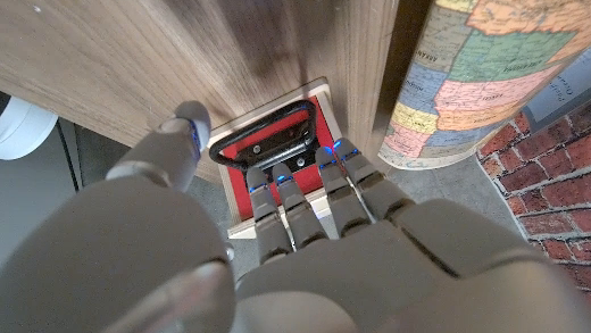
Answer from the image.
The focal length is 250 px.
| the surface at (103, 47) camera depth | 16.7 cm |
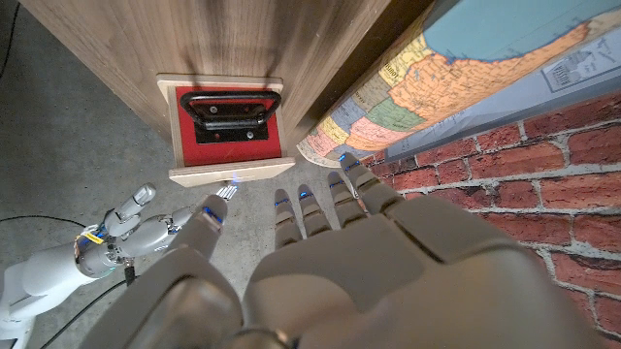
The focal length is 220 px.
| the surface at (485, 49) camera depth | 14.8 cm |
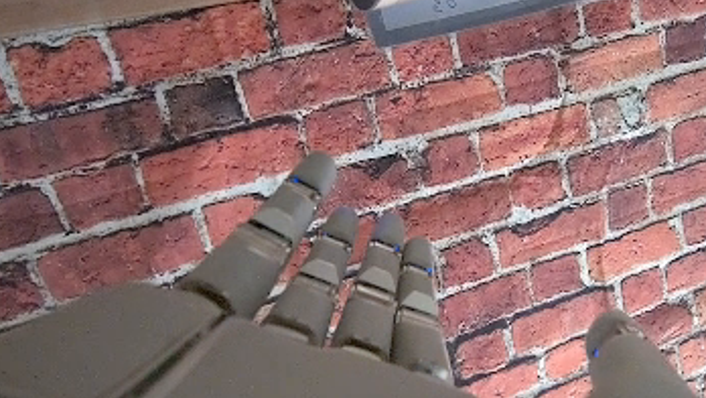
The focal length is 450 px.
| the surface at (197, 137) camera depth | 60.1 cm |
